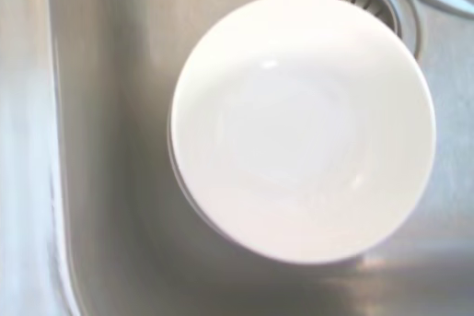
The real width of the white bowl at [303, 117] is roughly 15 centimetres.
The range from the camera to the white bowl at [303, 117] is 34 centimetres.
